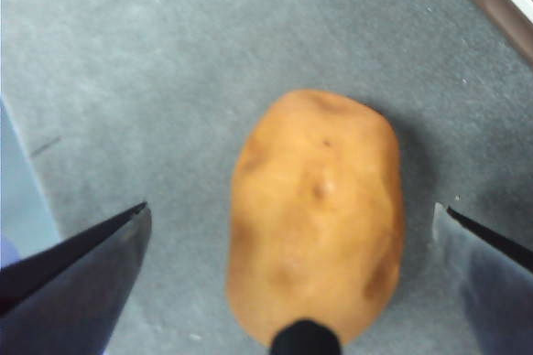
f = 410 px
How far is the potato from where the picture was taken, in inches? 4.9
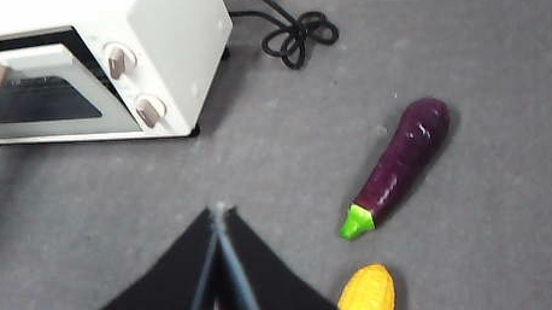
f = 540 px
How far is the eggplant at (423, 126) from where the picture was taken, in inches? 20.0
